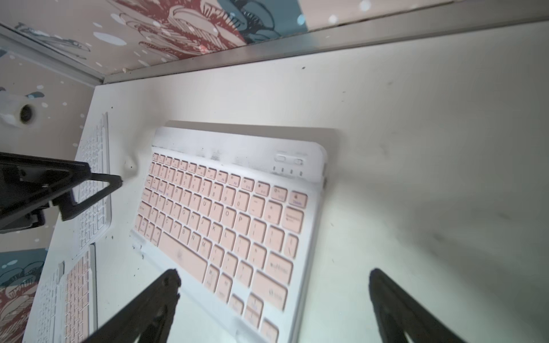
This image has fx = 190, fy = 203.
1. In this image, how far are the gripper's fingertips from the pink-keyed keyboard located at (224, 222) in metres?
0.096
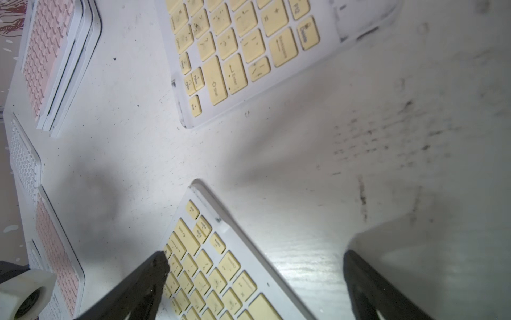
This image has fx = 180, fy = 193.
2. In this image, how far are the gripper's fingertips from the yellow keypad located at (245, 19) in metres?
0.135
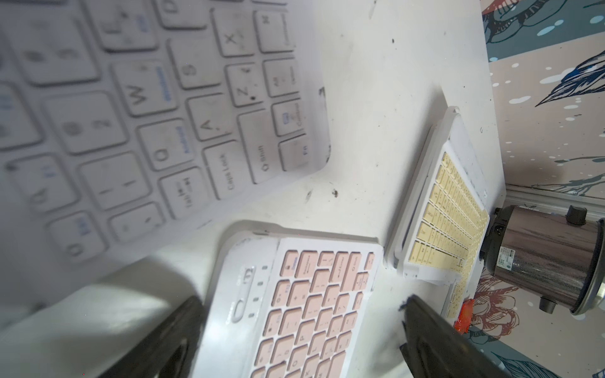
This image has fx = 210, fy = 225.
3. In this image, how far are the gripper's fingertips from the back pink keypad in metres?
0.047
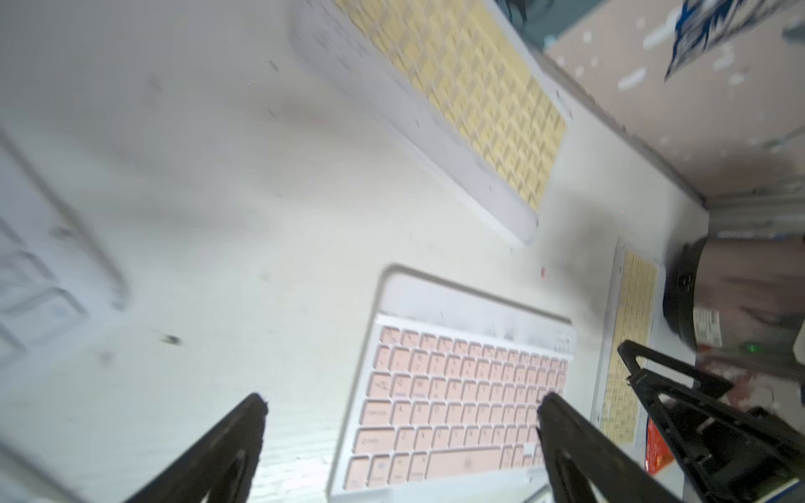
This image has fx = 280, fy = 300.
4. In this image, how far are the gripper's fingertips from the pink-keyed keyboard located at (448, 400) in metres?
0.150
